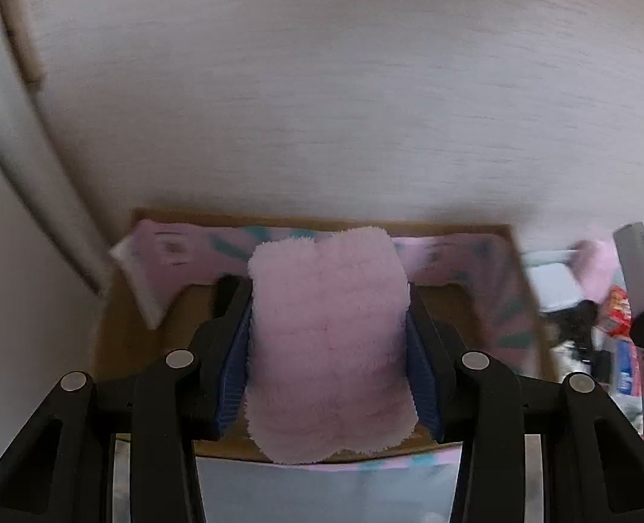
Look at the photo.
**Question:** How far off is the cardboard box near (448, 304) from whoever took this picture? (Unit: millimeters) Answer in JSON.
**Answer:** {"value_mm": 323}

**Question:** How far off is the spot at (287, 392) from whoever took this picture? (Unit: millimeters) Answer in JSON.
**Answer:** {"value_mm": 98}

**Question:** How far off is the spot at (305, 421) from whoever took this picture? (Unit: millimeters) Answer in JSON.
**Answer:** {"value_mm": 99}

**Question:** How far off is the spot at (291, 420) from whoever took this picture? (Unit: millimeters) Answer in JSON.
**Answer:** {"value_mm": 99}

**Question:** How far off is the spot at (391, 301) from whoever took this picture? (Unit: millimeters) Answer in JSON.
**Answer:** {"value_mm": 104}

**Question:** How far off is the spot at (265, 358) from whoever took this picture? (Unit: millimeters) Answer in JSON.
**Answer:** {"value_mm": 100}

